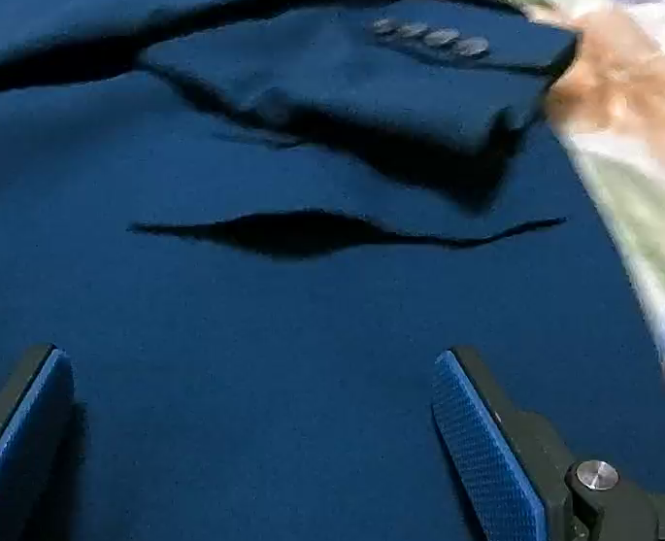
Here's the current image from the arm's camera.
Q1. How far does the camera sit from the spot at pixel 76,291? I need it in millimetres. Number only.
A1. 138

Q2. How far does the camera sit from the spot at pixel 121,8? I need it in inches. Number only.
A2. 7.9

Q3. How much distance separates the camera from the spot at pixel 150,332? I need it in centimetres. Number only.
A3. 13.5

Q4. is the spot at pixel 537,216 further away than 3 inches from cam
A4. yes

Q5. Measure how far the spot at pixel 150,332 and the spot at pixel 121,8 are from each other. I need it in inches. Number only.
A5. 5.4

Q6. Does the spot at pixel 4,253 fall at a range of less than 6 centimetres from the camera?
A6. no

